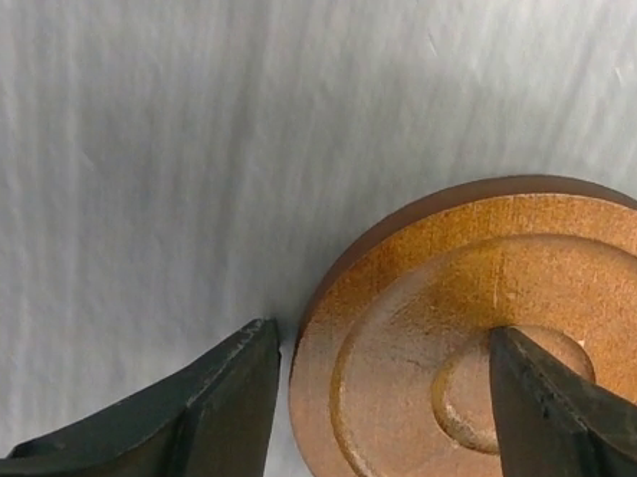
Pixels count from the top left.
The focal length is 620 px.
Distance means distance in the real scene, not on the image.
(1) Any idea how far the spot at x=135, y=167 is from the spot at x=573, y=253? Roughly is fine.
Solution: 4 inches.
(2) Based on this photo, what's the distance between the spot at x=207, y=119 and the brown wooden coaster seen at x=437, y=322? Roughly is fine.
Solution: 3 inches.
(3) The spot at x=222, y=464 from the spot at x=575, y=220, distance? Roughly is fine.
Solution: 3 inches.
